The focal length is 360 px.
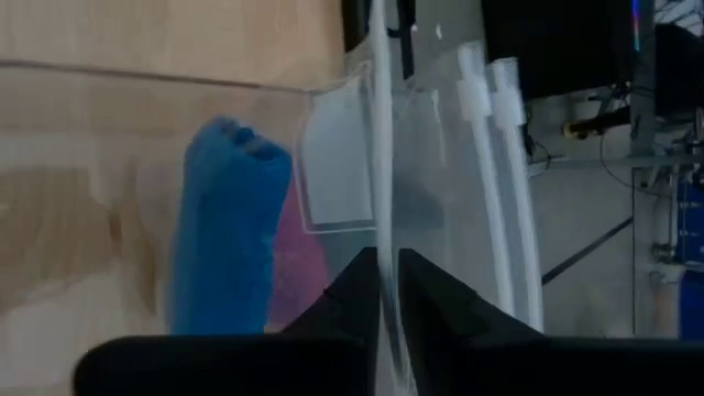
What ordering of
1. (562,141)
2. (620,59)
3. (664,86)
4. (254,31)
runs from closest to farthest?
1. (254,31)
2. (620,59)
3. (664,86)
4. (562,141)

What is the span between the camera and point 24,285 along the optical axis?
0.16 metres

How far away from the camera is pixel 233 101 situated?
22.5 centimetres

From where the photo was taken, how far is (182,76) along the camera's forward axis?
205 millimetres

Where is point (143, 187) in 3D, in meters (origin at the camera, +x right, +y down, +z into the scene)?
(-0.114, -0.007, 0.192)

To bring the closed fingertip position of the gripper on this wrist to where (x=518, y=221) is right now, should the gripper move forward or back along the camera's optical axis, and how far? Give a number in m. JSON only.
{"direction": "forward", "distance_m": 0.027}

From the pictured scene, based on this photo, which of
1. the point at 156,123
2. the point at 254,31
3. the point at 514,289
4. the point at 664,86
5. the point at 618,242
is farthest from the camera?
the point at 618,242

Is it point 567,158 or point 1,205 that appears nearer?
point 1,205

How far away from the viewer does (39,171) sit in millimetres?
165

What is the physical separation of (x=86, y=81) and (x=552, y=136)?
2668 mm

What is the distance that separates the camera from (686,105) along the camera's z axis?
1.72 m

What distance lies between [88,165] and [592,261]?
3.49 metres

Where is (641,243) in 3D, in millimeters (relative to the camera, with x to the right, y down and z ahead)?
(2964, 454, 3666)

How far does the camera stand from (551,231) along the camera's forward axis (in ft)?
7.91

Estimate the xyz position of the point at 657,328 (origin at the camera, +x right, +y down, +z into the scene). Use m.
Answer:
(3.355, 1.427, 3.939)

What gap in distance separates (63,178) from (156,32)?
9.2cm

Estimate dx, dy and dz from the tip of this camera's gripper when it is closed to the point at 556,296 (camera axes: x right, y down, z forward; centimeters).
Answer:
(139.3, 65.6, 237.6)

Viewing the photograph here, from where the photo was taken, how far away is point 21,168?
0.16 metres

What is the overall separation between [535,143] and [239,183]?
2397 mm

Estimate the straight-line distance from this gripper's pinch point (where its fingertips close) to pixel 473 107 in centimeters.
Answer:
6.4

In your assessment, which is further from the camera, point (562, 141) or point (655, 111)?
point (562, 141)

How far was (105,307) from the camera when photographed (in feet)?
0.59

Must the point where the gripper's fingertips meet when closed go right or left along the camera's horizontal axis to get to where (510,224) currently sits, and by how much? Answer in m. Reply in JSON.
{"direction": "right", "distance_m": 0.049}

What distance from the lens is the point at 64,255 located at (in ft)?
0.56

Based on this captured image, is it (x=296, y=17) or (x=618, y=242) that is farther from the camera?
(x=618, y=242)

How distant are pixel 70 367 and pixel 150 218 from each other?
0.08 meters

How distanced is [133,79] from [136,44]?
0.063 ft
